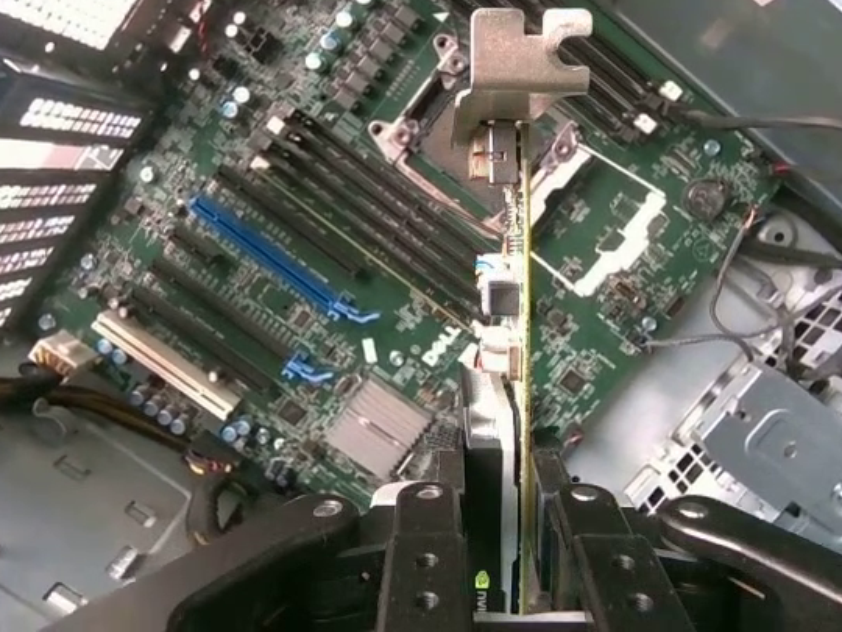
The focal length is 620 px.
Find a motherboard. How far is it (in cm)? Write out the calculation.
Position in the image: (275, 292)
Edges: (193, 67), (618, 389)
Size in the image = sqrt((618 - 193)^2 + (389 - 67)^2) = 533 px
Physical size: about 28.4 cm
Distance = focal length * physical size / size in the image = 620 * 28.4 / 533 = 33.0 cm
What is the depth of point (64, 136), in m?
0.26
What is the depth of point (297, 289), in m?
0.33
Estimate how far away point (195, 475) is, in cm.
33.6
